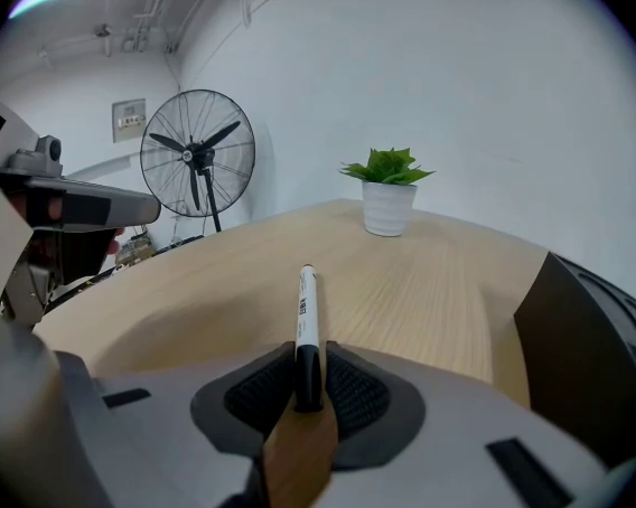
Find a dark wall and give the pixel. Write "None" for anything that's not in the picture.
None

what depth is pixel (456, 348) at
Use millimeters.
102 mm

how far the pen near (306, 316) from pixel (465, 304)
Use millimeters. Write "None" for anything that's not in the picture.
166 mm

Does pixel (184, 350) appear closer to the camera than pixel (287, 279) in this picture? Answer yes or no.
yes

